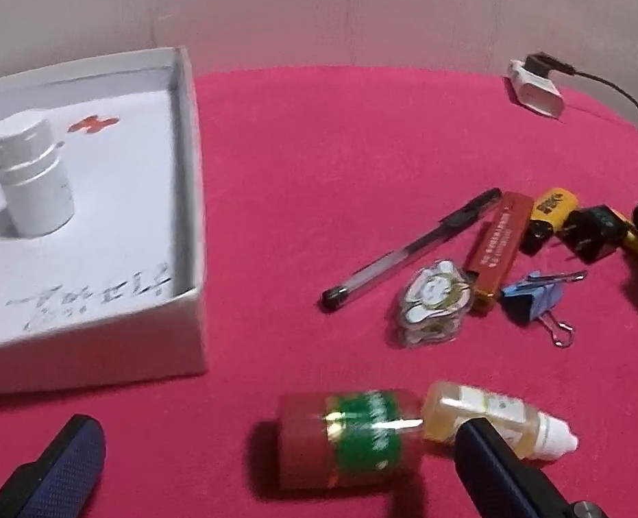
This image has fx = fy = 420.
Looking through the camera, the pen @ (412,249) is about 0.199 m away.
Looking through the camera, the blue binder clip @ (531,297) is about 0.173 m away.
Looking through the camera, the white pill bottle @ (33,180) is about 0.164 m away.
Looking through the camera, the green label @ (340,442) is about 0.104 m away.
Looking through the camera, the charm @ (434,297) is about 0.165 m away.
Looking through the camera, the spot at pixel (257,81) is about 0.368 m away.
